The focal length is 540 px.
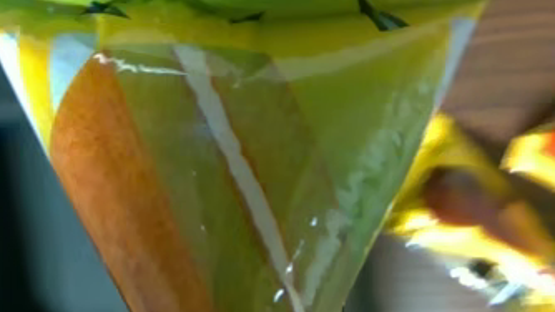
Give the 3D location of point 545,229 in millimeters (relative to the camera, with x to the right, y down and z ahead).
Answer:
(115, 32, 246)

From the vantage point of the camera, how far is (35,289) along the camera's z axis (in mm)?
310

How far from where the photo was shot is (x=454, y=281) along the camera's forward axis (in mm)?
258

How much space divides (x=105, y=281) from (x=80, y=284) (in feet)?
0.056

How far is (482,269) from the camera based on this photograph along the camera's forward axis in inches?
9.99

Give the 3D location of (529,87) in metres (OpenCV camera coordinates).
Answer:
(0.105, -0.029, 0.236)

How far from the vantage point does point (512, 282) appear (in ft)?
0.826

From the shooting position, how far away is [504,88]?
238mm

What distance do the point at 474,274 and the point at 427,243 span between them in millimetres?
38

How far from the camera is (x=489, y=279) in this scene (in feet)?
0.834

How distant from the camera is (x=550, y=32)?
23.0 cm

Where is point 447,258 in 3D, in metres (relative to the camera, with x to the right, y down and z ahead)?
(0.077, 0.046, 0.256)

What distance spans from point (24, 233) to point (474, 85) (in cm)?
25.3

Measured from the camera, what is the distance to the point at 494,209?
0.736 ft

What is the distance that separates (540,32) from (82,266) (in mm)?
257

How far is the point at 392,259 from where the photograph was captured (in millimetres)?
263
